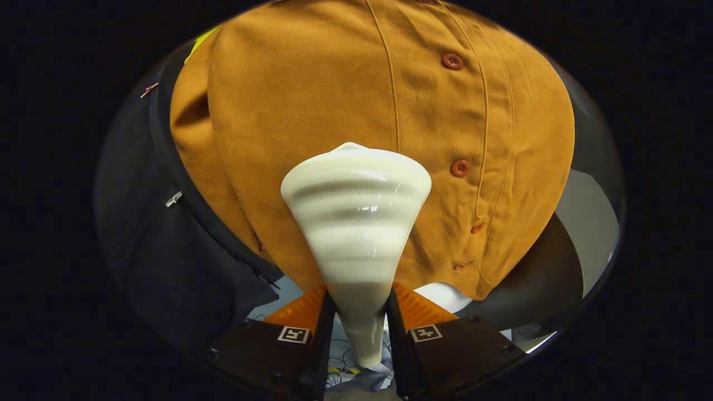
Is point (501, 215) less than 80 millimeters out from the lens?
nope

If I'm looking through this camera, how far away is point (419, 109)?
~94 millimeters

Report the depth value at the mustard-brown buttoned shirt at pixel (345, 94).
~87 millimeters

